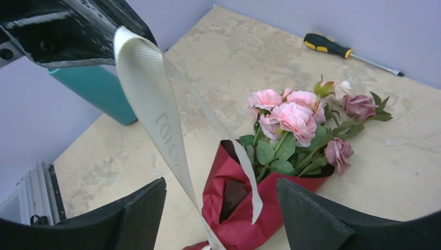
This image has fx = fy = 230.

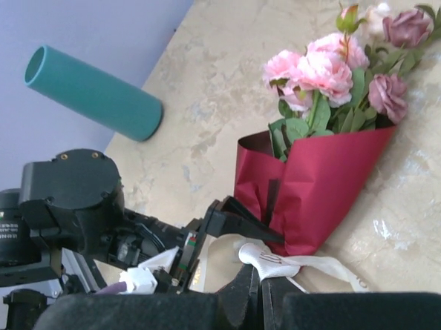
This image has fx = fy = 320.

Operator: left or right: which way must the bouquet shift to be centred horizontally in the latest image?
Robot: left
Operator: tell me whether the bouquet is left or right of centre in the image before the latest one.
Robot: right
